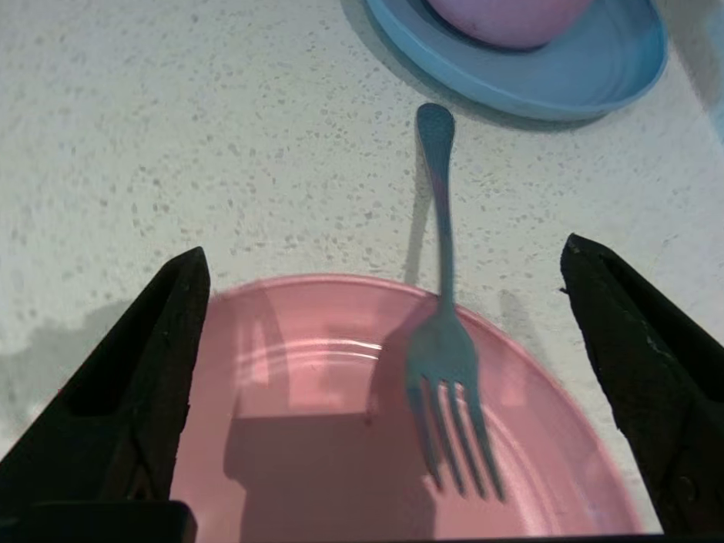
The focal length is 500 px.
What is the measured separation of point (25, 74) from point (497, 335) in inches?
8.90

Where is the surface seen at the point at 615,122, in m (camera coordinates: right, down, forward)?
(0.148, -0.087, 0.293)

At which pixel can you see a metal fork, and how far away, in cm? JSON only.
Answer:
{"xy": [449, 357], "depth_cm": 18.6}

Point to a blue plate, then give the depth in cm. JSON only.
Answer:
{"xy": [578, 80], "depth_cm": 29.4}

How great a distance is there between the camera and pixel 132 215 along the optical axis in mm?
197

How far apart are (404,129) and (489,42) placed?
3.46 inches

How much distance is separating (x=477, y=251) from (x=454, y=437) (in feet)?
0.285

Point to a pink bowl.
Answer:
(507,14)

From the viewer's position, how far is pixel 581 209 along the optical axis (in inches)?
10.06

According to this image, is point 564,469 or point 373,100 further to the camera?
point 373,100

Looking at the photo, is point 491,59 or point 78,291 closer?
point 78,291

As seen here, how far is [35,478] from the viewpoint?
2.41 inches

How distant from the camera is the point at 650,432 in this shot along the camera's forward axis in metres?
0.087

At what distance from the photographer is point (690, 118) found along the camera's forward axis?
31.3 cm

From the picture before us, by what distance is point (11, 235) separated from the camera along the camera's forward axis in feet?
0.598

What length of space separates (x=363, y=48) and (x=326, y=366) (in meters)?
0.180

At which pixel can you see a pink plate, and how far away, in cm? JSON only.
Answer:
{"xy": [293, 395], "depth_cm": 17.4}

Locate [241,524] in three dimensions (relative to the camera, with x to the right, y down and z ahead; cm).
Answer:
(-3.8, 8.0, 15.5)

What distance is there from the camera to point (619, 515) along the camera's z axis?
171mm

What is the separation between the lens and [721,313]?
24.8 centimetres
